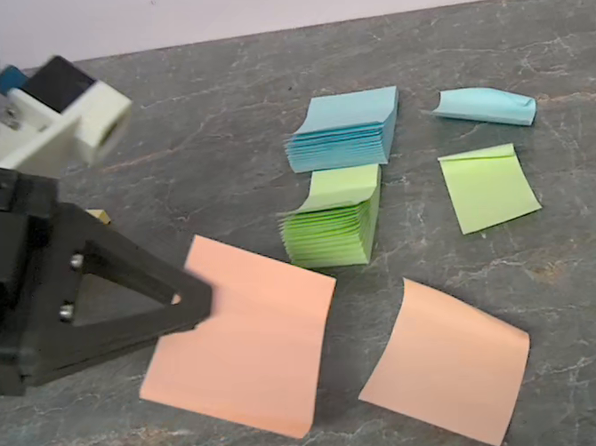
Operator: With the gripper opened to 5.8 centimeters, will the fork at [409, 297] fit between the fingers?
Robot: No fork in this image
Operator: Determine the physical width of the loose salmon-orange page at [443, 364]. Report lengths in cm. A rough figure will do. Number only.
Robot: 7
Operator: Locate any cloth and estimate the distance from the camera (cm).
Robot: Not in this picture
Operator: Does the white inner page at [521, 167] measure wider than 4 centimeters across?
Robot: Not found
